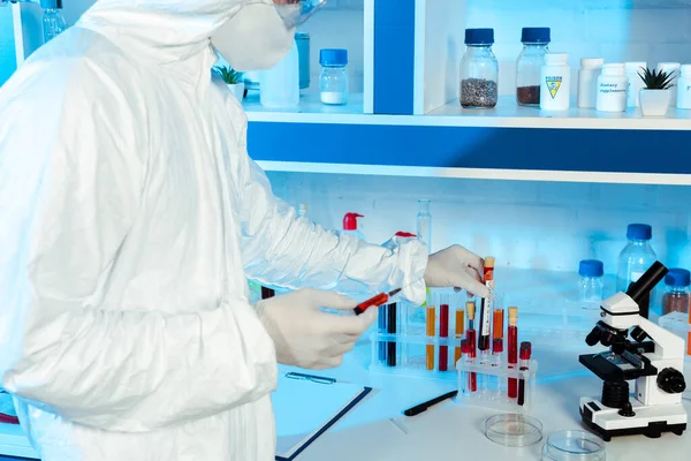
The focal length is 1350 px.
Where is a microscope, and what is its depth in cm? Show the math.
Location: (637, 365)
Opposite edges: (635, 282), (637, 432)
Size in pixels = √((637 - 635)² + (432 - 282)²) = 150 px
Actual size ≈ 25.7 cm
Depth = focal length · actual size / size in pixels = 1350 · 25.7 / 150 = 231.3 cm
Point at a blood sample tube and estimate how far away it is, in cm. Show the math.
Location: (486, 308)
Opposite edges: (483, 354), (490, 256)
Size in pixels = √((490 - 483)² + (354 - 256)²) = 98 px
Actual size ≈ 17.6 cm
Depth = focal length · actual size / size in pixels = 1350 · 17.6 / 98 = 242.4 cm
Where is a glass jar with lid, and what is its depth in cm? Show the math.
Location: (479, 70)
Opposite edges: (478, 107), (479, 29)
Size in pixels = √((479 - 478)² + (107 - 29)²) = 78 px
Actual size ≈ 15.5 cm
Depth = focal length · actual size / size in pixels = 1350 · 15.5 / 78 = 268.3 cm
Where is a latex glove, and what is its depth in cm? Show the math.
Location: (312, 327)
Opposite edges: (262, 320), (364, 331)
Size in pixels = √((364 - 262)² + (331 - 320)²) = 103 px
Actual size ≈ 14.8 cm
Depth = focal length · actual size / size in pixels = 1350 · 14.8 / 103 = 194.0 cm
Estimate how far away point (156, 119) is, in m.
1.836
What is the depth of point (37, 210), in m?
1.706
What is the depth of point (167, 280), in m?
1.867
